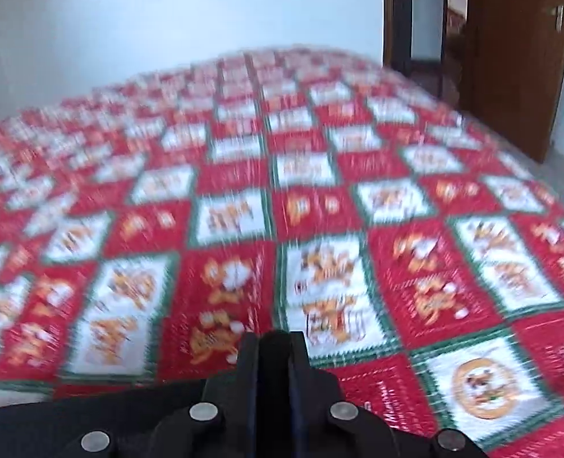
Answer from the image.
- Find the real distance, not the image one, between the surface at (70, 240) and the surface at (136, 151). Use inches. Number only.
= 9.8
- Next: the surface at (305, 418) or the brown door seen at (522, 5), which is closer to the camera?
= surface at (305, 418)
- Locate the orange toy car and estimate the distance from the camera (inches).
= not found
- distance from the surface at (516, 149) to the surface at (259, 15) (inches)? Number only.
= 73.1
